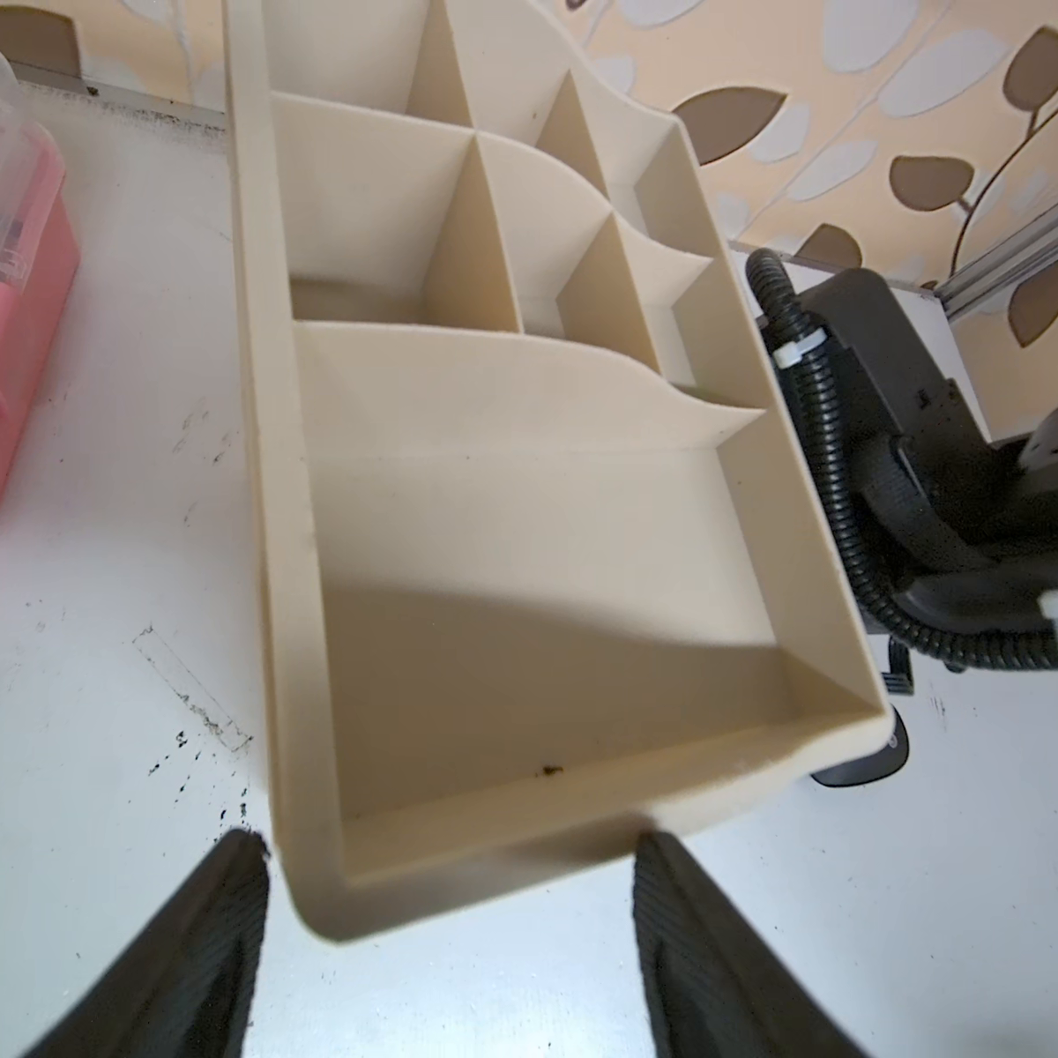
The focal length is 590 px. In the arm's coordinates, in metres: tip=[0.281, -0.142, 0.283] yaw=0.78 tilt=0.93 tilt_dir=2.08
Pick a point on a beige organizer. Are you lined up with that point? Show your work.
Beige organizer: pixel (587, 424)
Spot straight below the gripper: (452, 862)
Gap right in the image ≈ 0.045 m
Gap up in the image ≈ 0.097 m
Image right, in the arm's axes = (cos(yaw), sin(yaw)) = (cos(0.78), sin(0.78)) = (0.711, 0.703)
Image up, in the arm's axes = (-sin(yaw), cos(yaw)) = (-0.703, 0.711)
Move = gap right * image right + gap up * image up = 0.045 * (0.711, 0.703) + 0.097 * (-0.703, 0.711) = (-0.036, 0.101) m
Goal = tip + move = (0.281, -0.142) + (-0.036, 0.101) = (0.245, -0.041) m
Length of the move = sqrt((-0.036)^2 + 0.101^2) = 0.107 m
Lined up (within 0.02 m)? 0.107 >= 0.02, so no
